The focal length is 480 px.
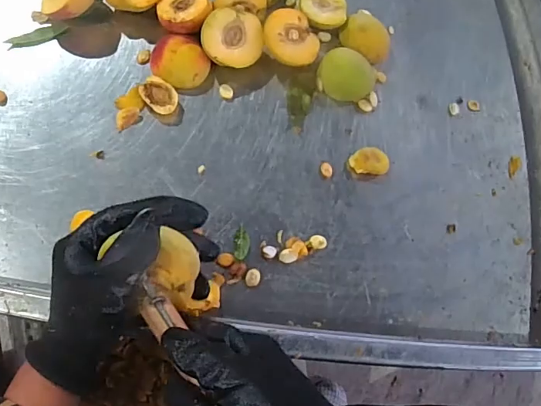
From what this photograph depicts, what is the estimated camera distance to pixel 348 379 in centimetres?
79.7

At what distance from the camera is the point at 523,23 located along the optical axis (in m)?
0.579

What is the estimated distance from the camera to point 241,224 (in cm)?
43.6

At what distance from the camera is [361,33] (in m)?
0.488

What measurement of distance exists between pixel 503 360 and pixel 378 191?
0.207m

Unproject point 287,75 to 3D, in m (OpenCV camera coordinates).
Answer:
(0.022, -0.133, 0.490)

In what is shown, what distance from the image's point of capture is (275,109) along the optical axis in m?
0.473

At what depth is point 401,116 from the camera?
49.6cm

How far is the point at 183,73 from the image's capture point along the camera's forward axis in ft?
1.462

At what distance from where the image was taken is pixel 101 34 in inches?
18.36

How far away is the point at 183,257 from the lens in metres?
0.295

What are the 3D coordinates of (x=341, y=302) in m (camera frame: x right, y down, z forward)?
(0.069, 0.090, 0.435)

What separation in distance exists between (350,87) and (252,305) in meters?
0.237

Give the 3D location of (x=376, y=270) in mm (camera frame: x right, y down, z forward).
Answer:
(105, 62, 449)
